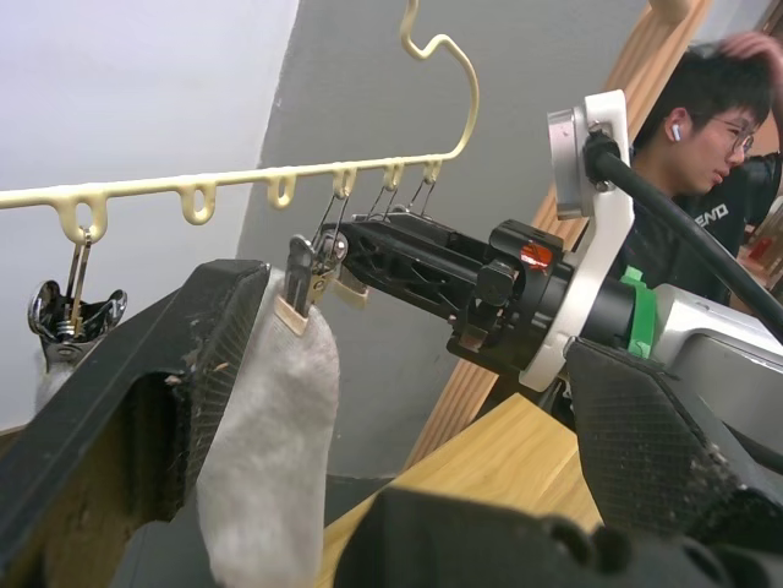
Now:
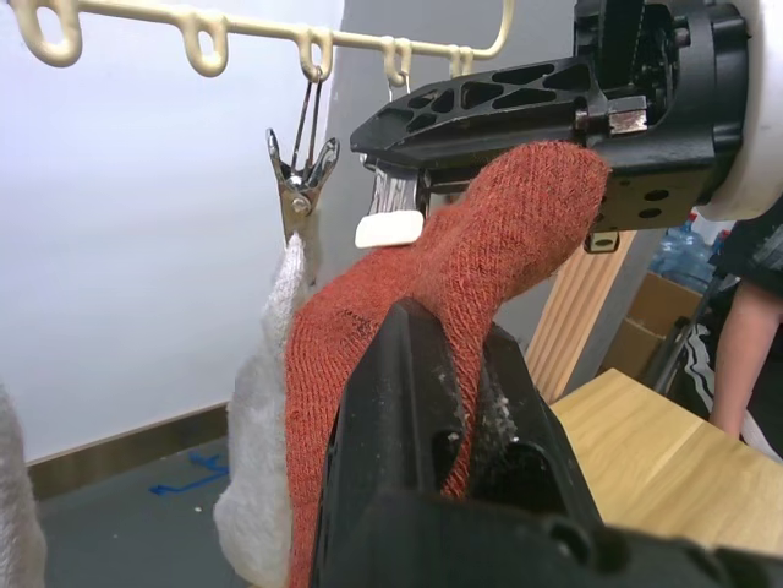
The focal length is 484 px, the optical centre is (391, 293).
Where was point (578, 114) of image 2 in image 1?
moved
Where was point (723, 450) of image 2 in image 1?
hidden
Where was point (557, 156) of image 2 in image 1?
moved
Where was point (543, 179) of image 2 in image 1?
moved
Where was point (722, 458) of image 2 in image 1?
hidden
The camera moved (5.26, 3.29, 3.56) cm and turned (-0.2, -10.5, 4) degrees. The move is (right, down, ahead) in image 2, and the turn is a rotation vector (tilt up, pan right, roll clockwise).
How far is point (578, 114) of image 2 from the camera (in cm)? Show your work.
Same point in image 1: it moved, so can't triangulate
Depth ≈ 11.7 cm
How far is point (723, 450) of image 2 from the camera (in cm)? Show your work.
Same point in image 1: hidden, so can't triangulate
Depth ≈ 53.2 cm
